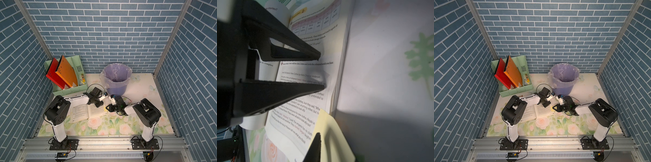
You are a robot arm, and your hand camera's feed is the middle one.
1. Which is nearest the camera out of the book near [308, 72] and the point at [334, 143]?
point at [334, 143]
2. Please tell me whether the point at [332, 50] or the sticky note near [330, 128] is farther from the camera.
point at [332, 50]
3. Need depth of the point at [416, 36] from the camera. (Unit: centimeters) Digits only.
7.5
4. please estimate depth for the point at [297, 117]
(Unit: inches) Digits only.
5.5
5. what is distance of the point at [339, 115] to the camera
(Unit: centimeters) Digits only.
10.2
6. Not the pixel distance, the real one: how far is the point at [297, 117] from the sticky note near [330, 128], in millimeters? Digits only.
64
